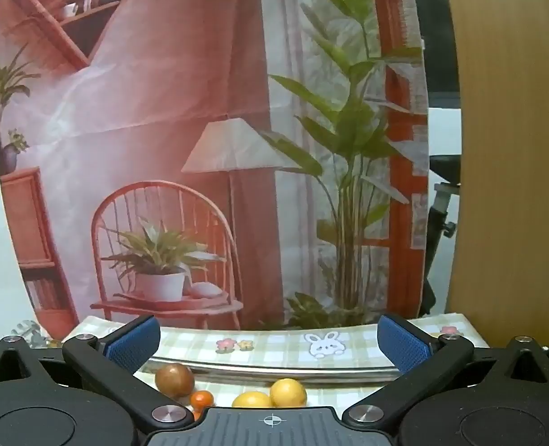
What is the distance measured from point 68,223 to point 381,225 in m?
0.849

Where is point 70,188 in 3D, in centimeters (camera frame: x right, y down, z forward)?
(-55.7, -10.0, 79.3)

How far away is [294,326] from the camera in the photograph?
2.971ft

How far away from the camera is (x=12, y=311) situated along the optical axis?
1.100 meters

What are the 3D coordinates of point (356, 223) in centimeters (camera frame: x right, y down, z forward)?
(20.3, 0.0, 81.9)

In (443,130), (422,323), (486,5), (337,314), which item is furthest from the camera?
(443,130)

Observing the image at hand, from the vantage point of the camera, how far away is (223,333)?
2.296 feet

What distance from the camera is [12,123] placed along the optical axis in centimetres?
73.4

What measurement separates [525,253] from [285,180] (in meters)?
0.555

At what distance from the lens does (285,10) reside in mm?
681

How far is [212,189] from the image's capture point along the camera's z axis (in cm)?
80.0

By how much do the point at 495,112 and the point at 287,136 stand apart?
1.528 ft

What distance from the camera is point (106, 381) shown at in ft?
0.207

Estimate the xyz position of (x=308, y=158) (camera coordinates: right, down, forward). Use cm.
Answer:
(8.0, -15.3, 77.9)

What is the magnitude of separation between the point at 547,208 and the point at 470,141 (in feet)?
0.692

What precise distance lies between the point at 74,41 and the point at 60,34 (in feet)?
0.208

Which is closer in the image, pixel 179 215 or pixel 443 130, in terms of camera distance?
pixel 179 215

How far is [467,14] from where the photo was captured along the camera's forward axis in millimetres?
491

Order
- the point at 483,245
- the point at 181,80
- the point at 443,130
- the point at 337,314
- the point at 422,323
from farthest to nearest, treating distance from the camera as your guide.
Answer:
the point at 443,130 > the point at 337,314 > the point at 181,80 > the point at 422,323 > the point at 483,245

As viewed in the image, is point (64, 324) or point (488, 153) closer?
point (488, 153)

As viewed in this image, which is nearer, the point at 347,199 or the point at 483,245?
the point at 483,245

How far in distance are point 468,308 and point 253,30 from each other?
80.8cm

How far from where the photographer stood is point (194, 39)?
0.700 metres
